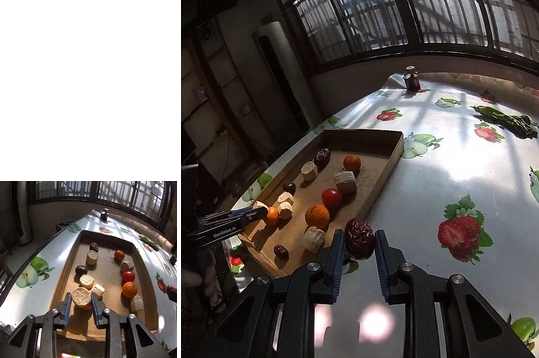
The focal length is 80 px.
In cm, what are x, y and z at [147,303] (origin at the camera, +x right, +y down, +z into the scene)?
(14.0, 7.7, 14.8)

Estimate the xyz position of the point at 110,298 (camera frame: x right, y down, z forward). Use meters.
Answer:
(0.045, 0.058, 0.155)

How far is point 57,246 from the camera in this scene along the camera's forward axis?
0.719 feet

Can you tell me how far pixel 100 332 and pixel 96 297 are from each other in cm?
7.1

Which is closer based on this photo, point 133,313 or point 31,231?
point 133,313

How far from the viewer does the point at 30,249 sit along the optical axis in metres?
1.274

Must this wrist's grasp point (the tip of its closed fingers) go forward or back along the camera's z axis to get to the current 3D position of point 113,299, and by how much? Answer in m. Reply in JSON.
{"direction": "forward", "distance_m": 0.027}

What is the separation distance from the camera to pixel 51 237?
150.9cm

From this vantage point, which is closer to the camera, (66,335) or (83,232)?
(66,335)

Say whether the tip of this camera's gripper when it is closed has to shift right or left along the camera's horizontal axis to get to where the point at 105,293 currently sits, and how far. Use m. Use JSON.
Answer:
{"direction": "right", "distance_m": 0.048}

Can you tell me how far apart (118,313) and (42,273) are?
17.9 centimetres

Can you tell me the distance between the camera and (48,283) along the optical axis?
15.6 cm

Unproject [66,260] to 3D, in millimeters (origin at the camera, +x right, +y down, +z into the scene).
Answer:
(-43, -17, 159)

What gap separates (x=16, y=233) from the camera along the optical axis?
3.526ft

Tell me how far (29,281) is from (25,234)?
1.694 metres

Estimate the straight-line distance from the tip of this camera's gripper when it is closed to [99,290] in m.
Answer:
0.033

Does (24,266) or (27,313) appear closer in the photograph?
(27,313)

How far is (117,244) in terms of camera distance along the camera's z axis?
0.277 m

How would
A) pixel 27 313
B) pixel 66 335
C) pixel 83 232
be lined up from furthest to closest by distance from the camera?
1. pixel 83 232
2. pixel 27 313
3. pixel 66 335

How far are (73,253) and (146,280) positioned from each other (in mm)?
201

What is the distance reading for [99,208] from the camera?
972 mm

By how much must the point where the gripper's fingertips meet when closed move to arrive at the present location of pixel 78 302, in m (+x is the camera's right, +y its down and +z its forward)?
(-0.001, 0.003, -0.028)

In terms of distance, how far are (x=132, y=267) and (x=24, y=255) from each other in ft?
5.213

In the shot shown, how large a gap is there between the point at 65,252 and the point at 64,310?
0.578ft

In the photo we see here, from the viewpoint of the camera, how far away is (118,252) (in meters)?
0.223

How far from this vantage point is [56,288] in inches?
4.66

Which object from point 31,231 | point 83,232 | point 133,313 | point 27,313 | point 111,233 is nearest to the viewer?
point 27,313
